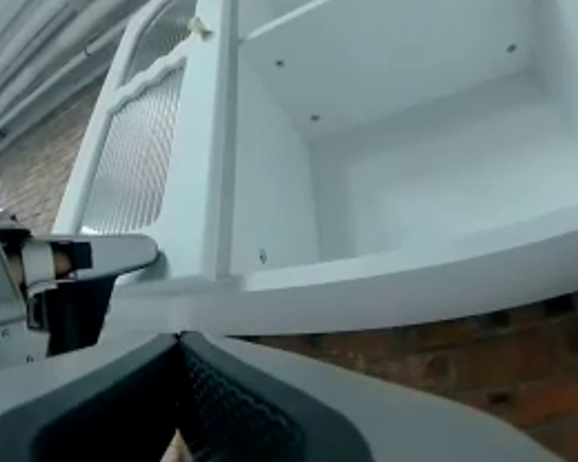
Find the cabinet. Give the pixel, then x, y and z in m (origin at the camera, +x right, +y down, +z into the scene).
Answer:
(452, 94), at (0.270, -0.206, 0.514)

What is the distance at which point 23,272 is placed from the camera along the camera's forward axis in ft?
0.544

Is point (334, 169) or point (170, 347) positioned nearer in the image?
point (170, 347)

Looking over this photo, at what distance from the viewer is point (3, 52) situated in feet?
3.713

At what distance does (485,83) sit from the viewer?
49.2cm

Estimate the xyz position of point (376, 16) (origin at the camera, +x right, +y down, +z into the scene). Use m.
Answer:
(0.124, -0.261, 0.383)

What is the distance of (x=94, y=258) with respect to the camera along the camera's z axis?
0.201 metres

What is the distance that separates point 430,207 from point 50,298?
1.539 ft

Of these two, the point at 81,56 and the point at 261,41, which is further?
the point at 81,56

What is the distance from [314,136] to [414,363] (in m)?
0.383

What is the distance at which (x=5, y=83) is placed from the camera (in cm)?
140.0

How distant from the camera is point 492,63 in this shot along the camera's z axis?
0.456 metres

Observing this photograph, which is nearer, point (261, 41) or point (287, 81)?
point (261, 41)

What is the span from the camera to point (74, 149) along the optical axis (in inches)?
46.62

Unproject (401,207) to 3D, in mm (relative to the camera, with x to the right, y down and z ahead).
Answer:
(163, -31, 500)

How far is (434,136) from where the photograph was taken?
0.509 m

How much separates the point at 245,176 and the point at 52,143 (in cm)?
155.3

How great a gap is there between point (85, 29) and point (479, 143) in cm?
155.3
